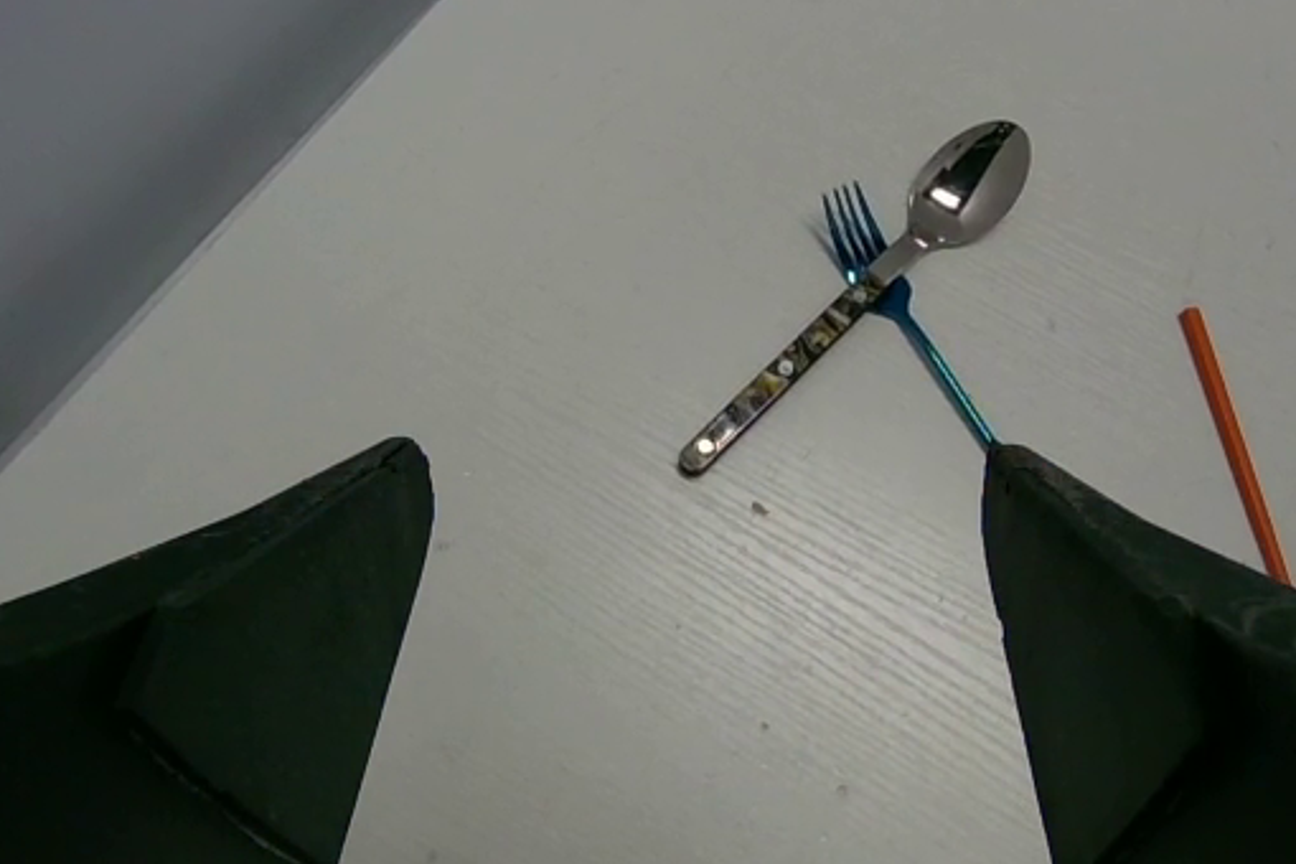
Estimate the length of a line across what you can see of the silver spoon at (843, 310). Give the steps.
True size ≈ 21.0 cm
Edges: (682, 472), (1022, 132)
Size in the image = √((1022 - 682)² + (472 - 132)²) = 481 px
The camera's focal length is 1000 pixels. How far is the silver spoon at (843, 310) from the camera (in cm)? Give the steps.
Distance from the camera = focal length × true size / size in the image = 1000 × 21.0 / 481 = 43.7 cm
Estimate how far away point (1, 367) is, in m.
0.40
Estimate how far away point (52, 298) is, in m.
0.40
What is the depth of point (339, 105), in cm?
44.8
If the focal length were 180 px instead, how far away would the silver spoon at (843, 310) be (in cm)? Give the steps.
Distance from the camera = focal length × true size / size in the image = 180 × 21.0 / 481 = 7.9 cm
